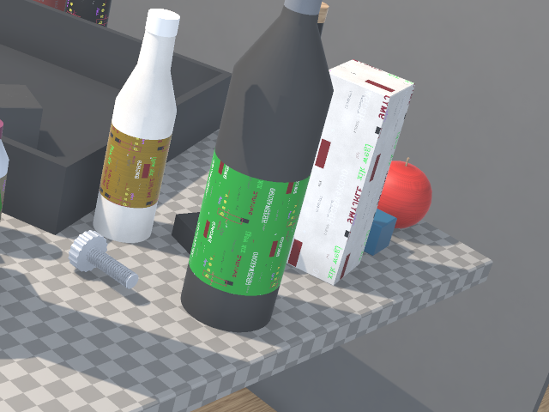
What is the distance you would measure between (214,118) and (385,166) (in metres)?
0.345

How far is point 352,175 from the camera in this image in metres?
1.061

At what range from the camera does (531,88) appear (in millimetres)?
1513

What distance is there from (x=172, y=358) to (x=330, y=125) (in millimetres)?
283

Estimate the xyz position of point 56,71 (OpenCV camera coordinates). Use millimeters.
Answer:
(-291, -179, 1446)

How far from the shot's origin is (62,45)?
1.452 metres

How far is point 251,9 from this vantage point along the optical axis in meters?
1.833

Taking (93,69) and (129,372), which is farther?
(93,69)

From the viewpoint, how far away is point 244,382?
961 millimetres

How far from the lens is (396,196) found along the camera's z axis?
122.0 cm

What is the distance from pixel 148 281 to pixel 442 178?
28.34 inches

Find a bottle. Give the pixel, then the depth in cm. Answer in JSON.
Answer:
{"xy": [259, 173], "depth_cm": 91.9}

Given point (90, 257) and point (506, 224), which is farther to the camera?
point (506, 224)

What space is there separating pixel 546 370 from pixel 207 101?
0.652 m

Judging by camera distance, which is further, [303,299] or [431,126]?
[431,126]

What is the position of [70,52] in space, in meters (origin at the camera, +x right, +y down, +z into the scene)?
(-0.272, -0.205, 1.451)

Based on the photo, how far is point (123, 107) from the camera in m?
1.033

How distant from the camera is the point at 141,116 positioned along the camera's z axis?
102.8 centimetres

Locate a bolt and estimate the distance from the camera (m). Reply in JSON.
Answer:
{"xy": [95, 257], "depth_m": 1.005}
